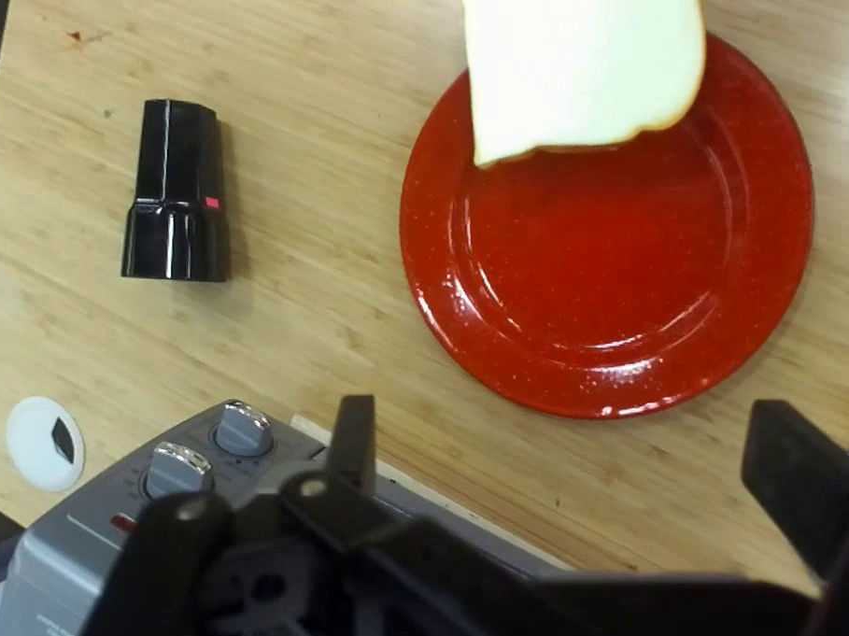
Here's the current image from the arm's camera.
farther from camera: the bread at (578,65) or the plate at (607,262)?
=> My answer is the plate.
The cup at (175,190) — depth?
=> About 49.7 centimeters from the camera.
